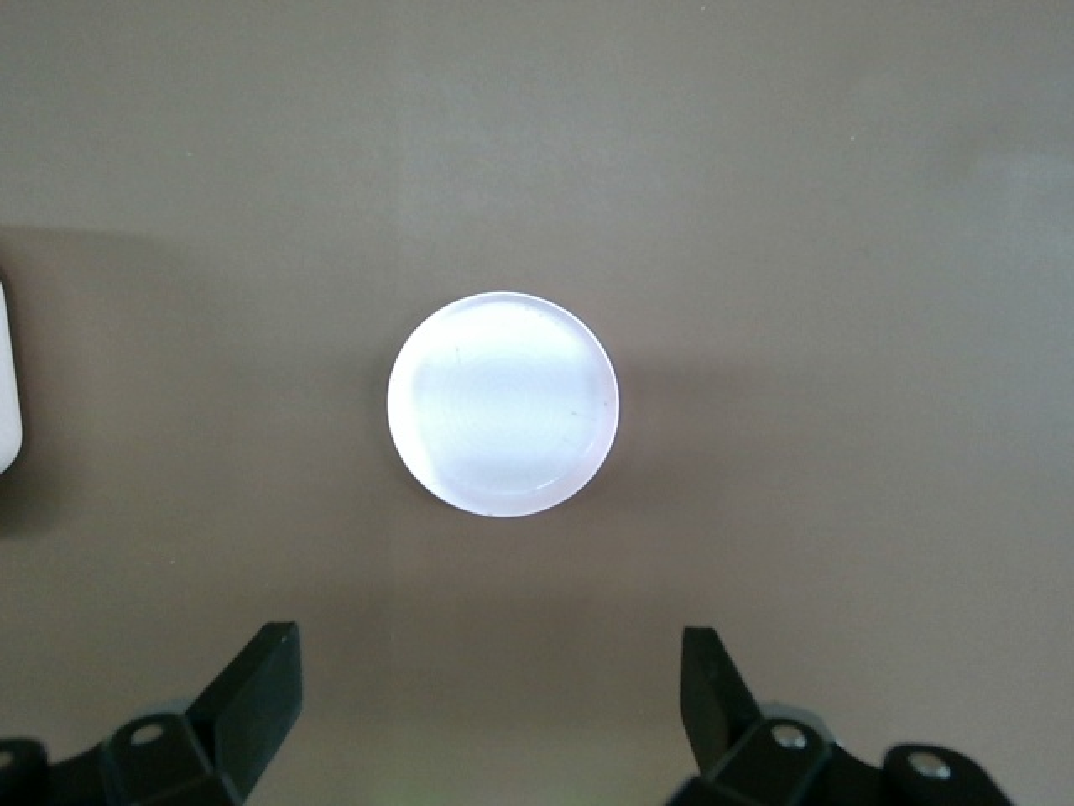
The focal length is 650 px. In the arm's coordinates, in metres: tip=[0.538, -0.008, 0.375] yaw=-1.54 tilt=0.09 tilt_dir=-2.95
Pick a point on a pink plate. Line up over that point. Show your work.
Pink plate: at (502, 405)
Going straight down, the gripper lands at: (516, 387)
Error right in the picture ≈ -0.012 m
Error up in the picture ≈ -0.015 m
Picture right, in the arm's axes = (cos(yaw), sin(yaw)) = (cos(-1.54), sin(-1.54)) = (0.031, -1.000)
Picture up, in the arm's axes = (-sin(yaw), cos(yaw)) = (1.000, 0.031)
Move = error right × picture right + error up × picture up = -0.012 × (0.031, -1.000) + (-0.015) × (1.000, 0.031) = (-0.015, 0.012) m
New position = tip + move = (0.538, -0.008) + (-0.015, 0.012) = (0.523, 0.004) m
Length of the move = √((-0.015)² + 0.012²) = 0.019 m
Lined up to begin with (within 0.02 m)? 0.019 < 0.02, so yes
